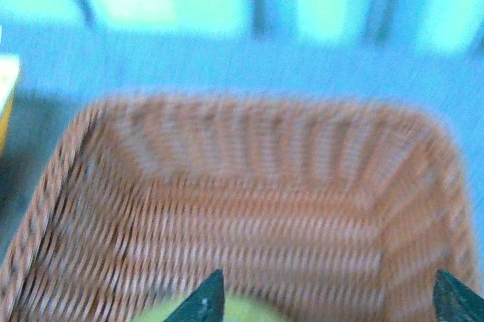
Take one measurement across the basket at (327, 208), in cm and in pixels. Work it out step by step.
Actual size ≈ 24.1 cm
Opposite edges: (5, 260), (476, 261)
Apparent size = √((476 - 5)² + (261 - 260)²) = 471 px
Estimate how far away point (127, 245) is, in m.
0.264
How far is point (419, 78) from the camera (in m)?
0.371
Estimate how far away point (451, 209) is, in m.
0.219
